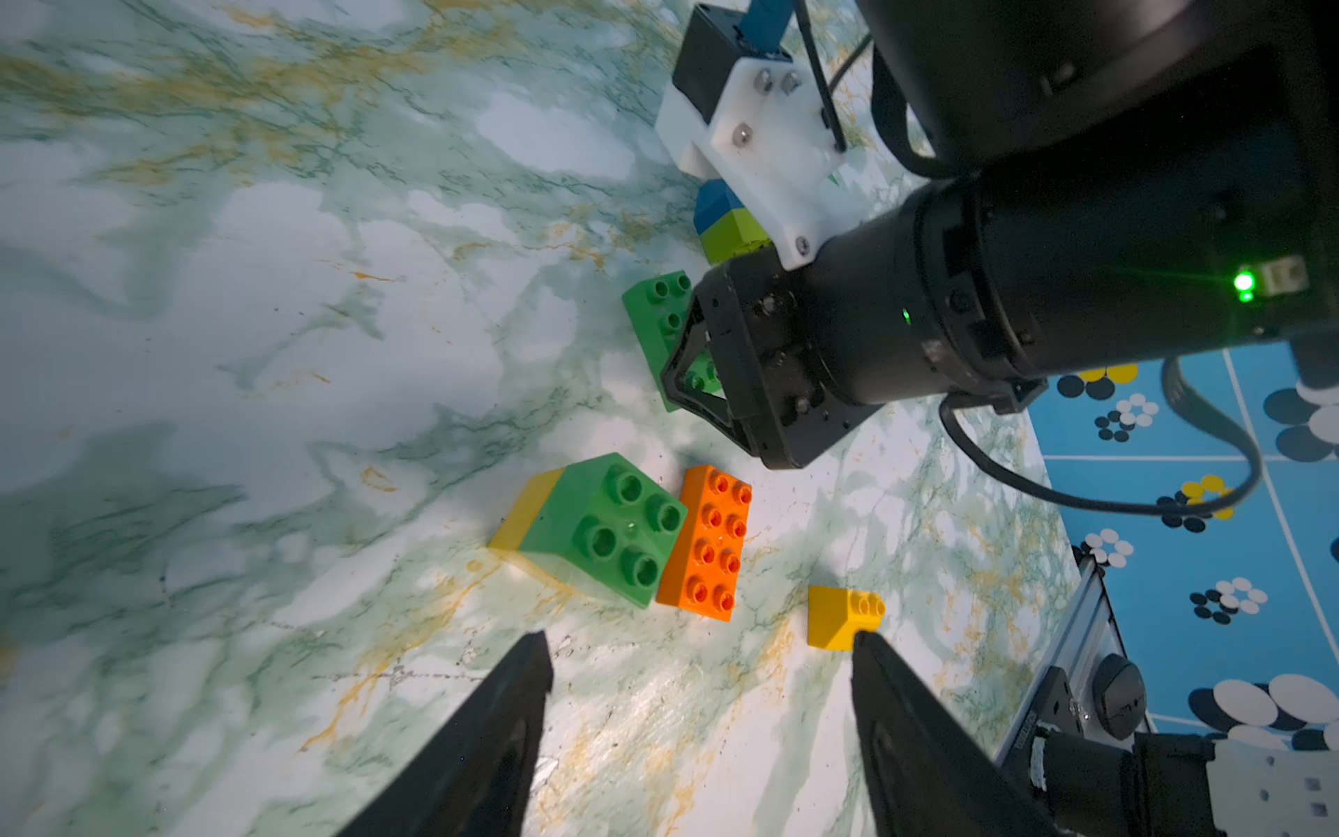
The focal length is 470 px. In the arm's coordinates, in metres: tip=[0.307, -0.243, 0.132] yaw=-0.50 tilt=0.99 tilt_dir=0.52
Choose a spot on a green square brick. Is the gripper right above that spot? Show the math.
Green square brick: pixel (607, 524)
Going straight down, the gripper lands at: (505, 614)
Offset right in the image ≈ -0.001 m
Offset up in the image ≈ 0.027 m
Image right, in the arm's axes = (cos(yaw), sin(yaw)) = (cos(-0.50), sin(-0.50)) = (0.878, -0.479)
Image up, in the arm's axes = (-sin(yaw), cos(yaw)) = (0.479, 0.878)
Move = offset right × image right + offset up × image up = -0.001 × (0.878, -0.479) + 0.027 × (0.479, 0.878) = (0.012, 0.024) m
Target = tip + move = (0.307, -0.243) + (0.012, 0.024) = (0.319, -0.219) m
Distance to move = √(0.012² + 0.024²) = 0.027 m
Lined up (within 0.02 m)? 0.027 ≥ 0.02, so no
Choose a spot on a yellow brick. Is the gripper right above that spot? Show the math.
Yellow brick: pixel (844, 612)
Going straight down, the gripper lands at: (505, 614)
Offset right in the image ≈ 0.176 m
Offset up in the image ≈ -0.007 m
Image right, in the arm's axes = (cos(yaw), sin(yaw)) = (cos(-0.50), sin(-0.50)) = (0.878, -0.479)
Image up, in the arm's axes = (-sin(yaw), cos(yaw)) = (0.479, 0.878)
Move = offset right × image right + offset up × image up = 0.176 × (0.878, -0.479) + (-0.007) × (0.479, 0.878) = (0.151, -0.090) m
Target = tip + move = (0.307, -0.243) + (0.151, -0.090) = (0.458, -0.333) m
Distance to move = √(0.151² + (-0.090)²) = 0.176 m
Lined up (within 0.02 m)? 0.176 ≥ 0.02, so no
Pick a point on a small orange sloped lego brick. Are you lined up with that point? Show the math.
Small orange sloped lego brick: pixel (699, 579)
Going straight down, the gripper lands at: (505, 614)
Offset right in the image ≈ 0.079 m
Offset up in the image ≈ 0.010 m
Image right, in the arm's axes = (cos(yaw), sin(yaw)) = (cos(-0.50), sin(-0.50)) = (0.878, -0.479)
Image up, in the arm's axes = (-sin(yaw), cos(yaw)) = (0.479, 0.878)
Move = offset right × image right + offset up × image up = 0.079 × (0.878, -0.479) + 0.010 × (0.479, 0.878) = (0.074, -0.029) m
Target = tip + move = (0.307, -0.243) + (0.074, -0.029) = (0.381, -0.272) m
Distance to move = √(0.074² + (-0.029)²) = 0.079 m
Lined up (within 0.02 m)? 0.079 ≥ 0.02, so no
